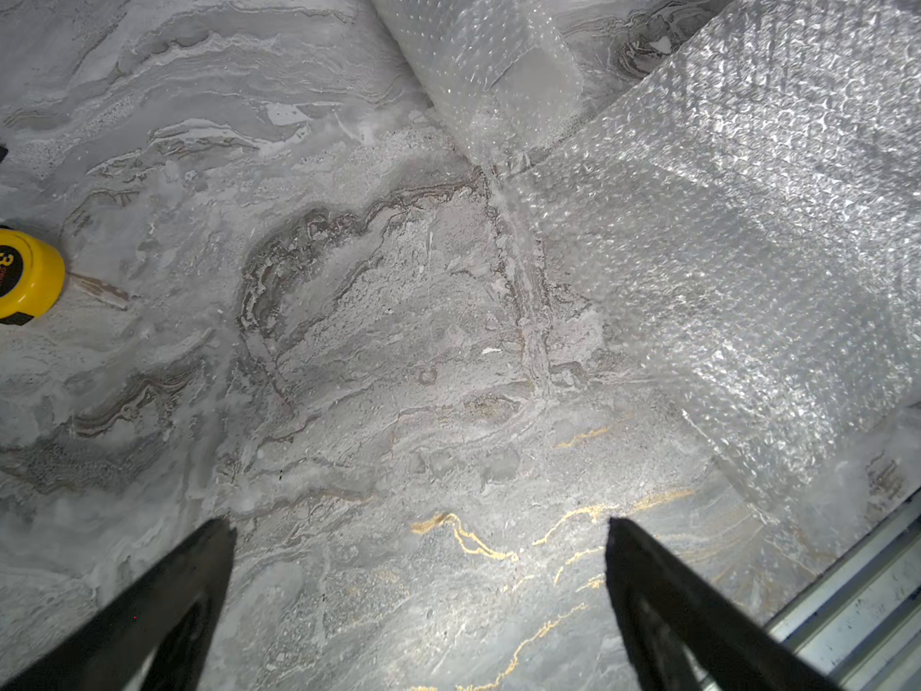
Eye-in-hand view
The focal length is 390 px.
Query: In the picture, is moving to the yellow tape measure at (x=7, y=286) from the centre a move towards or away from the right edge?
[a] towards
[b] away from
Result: [b]
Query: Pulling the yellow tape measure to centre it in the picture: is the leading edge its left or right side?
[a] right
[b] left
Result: [a]
